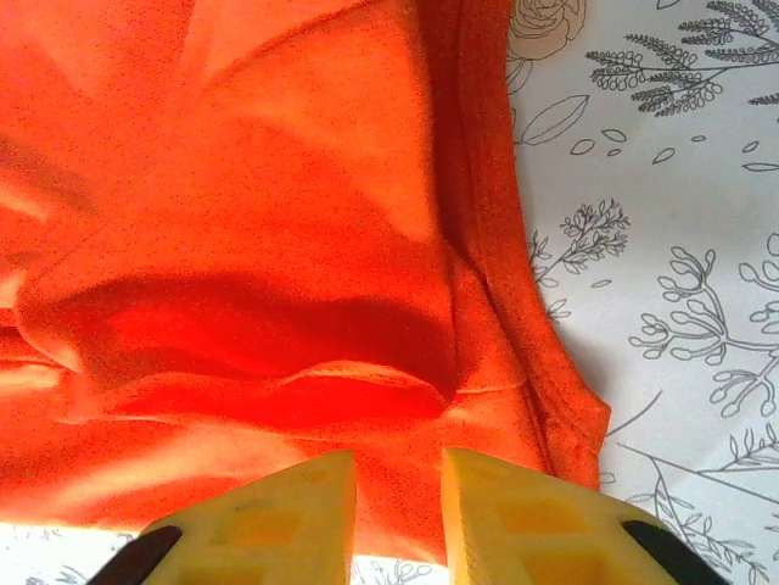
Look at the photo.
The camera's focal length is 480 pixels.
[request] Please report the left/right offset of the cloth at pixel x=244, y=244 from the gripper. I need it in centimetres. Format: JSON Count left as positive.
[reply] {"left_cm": 4.8}
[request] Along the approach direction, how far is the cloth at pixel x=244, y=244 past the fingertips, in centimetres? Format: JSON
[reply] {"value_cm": 7.5}
